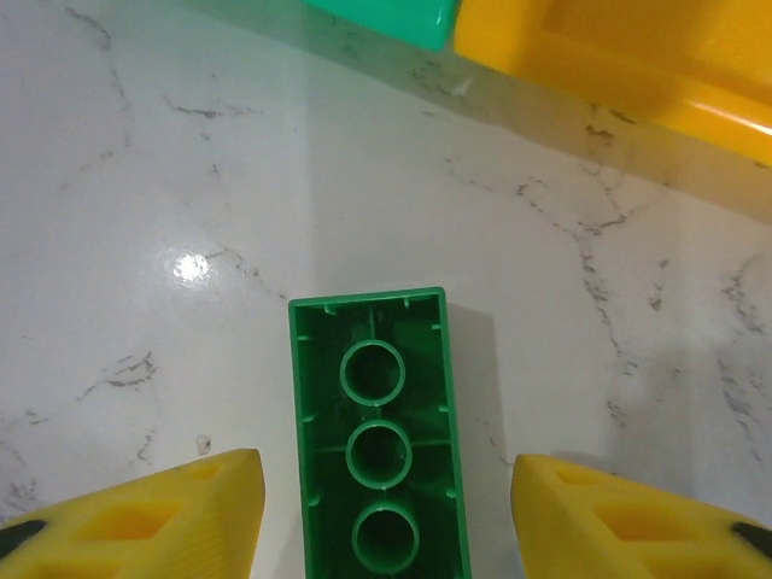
Input: Along the gripper frame's vertical axis, how far is the orange-yellow plastic bin @ (x=627, y=60) from where the gripper points, in inches? Positive means up.
Output: 3
Input: Depth estimate for the orange-yellow plastic bin @ (x=627, y=60), please. I need it in inches.
Output: 3
Input: What direction, left or right, puts the gripper in line with the orange-yellow plastic bin @ (x=627, y=60)?
Output: right
